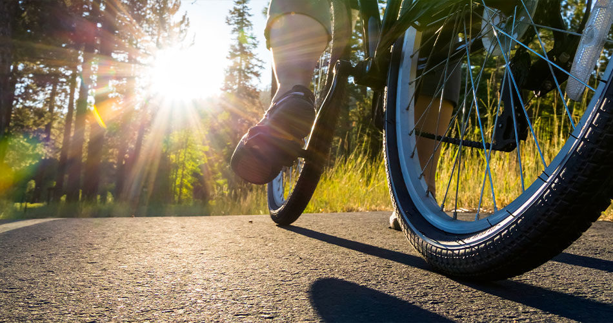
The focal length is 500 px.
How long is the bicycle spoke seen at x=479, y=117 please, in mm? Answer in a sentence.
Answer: Tip to tip, the bicycle spoke seen at x=479, y=117 measures about 250 mm.
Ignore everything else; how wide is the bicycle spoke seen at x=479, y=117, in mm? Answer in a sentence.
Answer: The physical width of the bicycle spoke seen at x=479, y=117 comes out to 2 mm.
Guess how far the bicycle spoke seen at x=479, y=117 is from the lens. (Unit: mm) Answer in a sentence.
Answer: From the viewpoint of this photo, the bicycle spoke seen at x=479, y=117 is 585 mm away.
